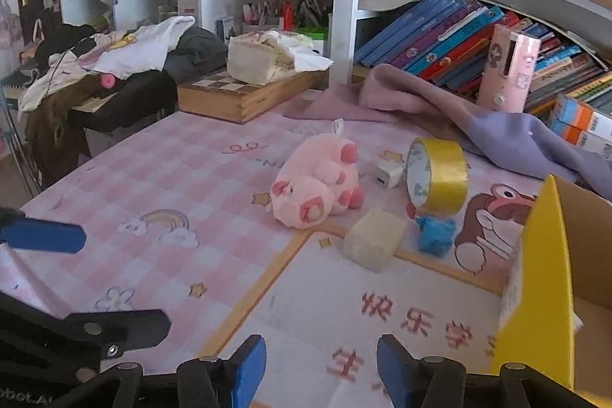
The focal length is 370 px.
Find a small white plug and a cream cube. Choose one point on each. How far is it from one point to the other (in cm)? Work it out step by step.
Small white plug: pixel (387, 175), depth ≈ 43.2 cm
Cream cube: pixel (374, 242), depth ≈ 33.3 cm
Difference across the image ≈ 8.8 cm
Depth difference = 43.2 - 33.3 = 9.9 cm
Straight-line distance = √(difference across the image² + depth difference²) = √(8.8² + 9.9²) = 13.2 cm
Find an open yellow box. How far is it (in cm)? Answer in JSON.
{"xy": [538, 287], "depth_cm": 22.8}
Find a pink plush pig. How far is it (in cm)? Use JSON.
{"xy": [316, 189], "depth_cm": 35.4}
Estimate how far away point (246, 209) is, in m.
0.403
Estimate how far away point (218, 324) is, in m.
0.293
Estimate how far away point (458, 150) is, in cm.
36.8
